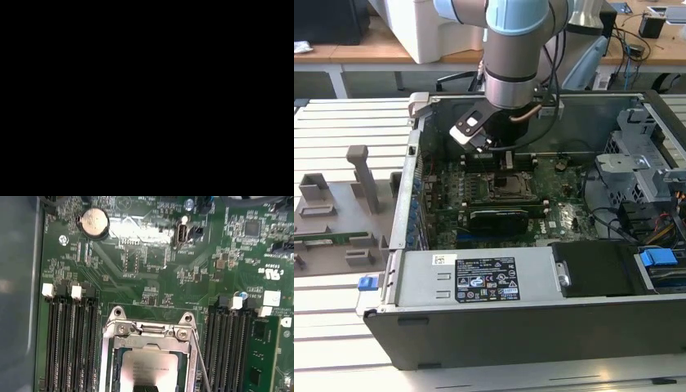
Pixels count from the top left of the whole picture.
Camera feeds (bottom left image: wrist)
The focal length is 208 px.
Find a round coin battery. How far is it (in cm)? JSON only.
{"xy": [93, 222], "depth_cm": 15.6}
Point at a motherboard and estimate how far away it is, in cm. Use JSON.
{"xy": [138, 275], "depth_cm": 16.5}
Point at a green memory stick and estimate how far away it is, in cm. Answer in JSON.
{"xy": [259, 376], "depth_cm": 14.7}
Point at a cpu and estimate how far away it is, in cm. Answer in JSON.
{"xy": [148, 366], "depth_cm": 16.1}
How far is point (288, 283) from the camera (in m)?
0.167
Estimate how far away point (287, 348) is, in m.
0.170
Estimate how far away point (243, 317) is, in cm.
16.2
